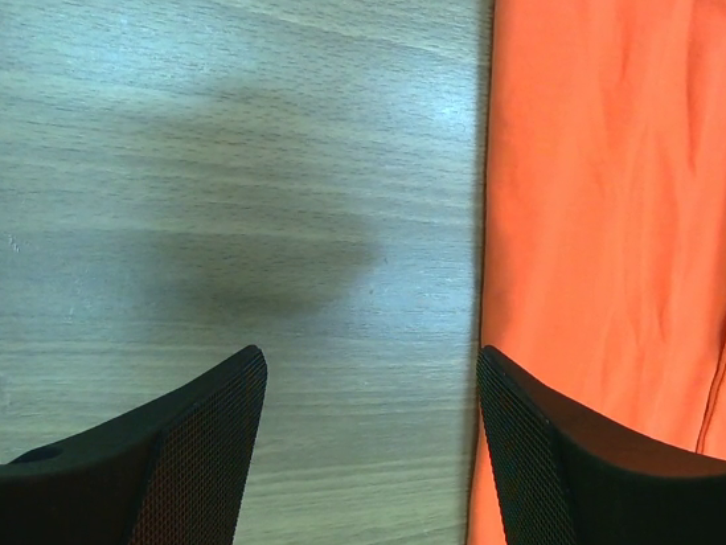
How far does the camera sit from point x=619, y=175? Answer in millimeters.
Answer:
approx. 206 millimeters
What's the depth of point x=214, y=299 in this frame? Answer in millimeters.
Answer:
approx. 181 millimeters
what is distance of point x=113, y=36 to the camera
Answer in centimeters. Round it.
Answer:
approx. 15 centimeters
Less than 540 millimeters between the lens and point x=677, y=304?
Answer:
yes
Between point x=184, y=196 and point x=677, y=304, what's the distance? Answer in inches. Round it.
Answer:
approx. 9 inches
